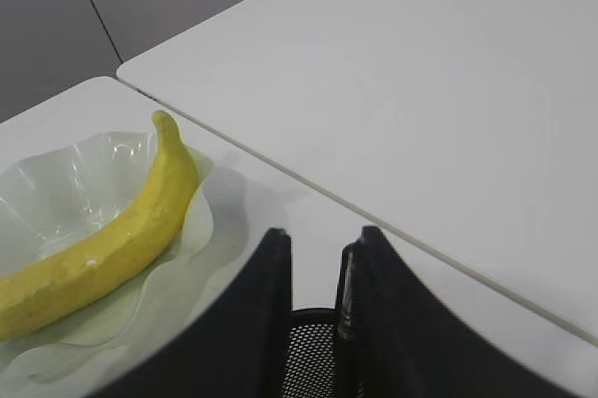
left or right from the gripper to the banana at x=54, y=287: left
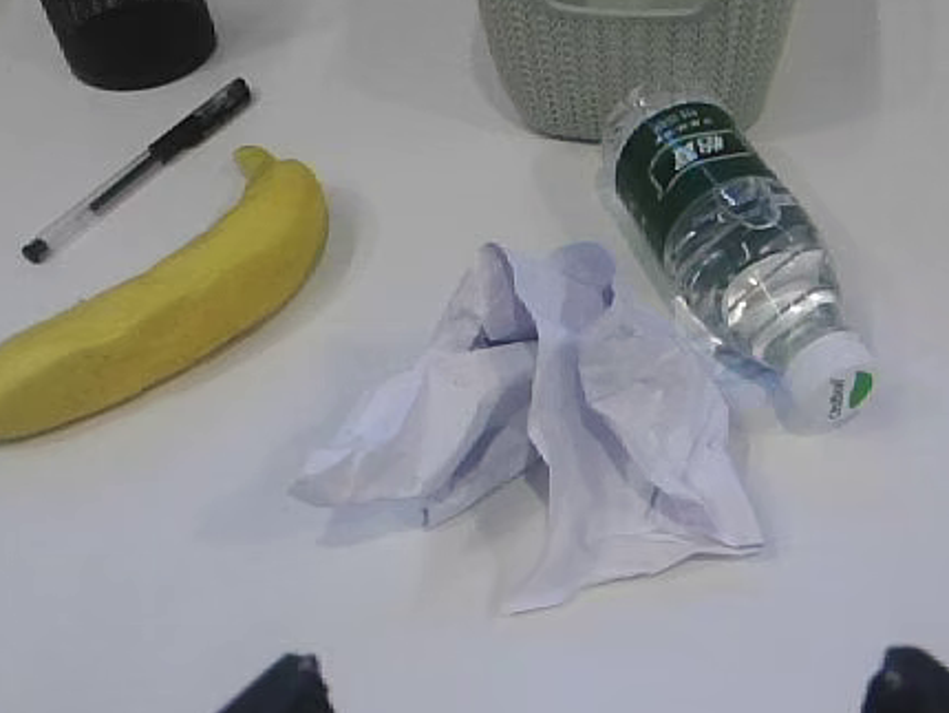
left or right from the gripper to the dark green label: right
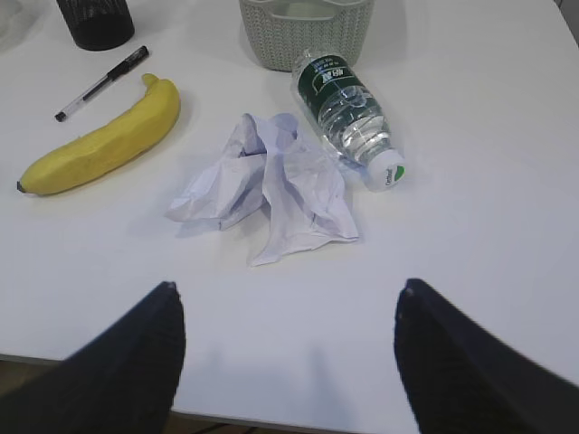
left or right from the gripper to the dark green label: right
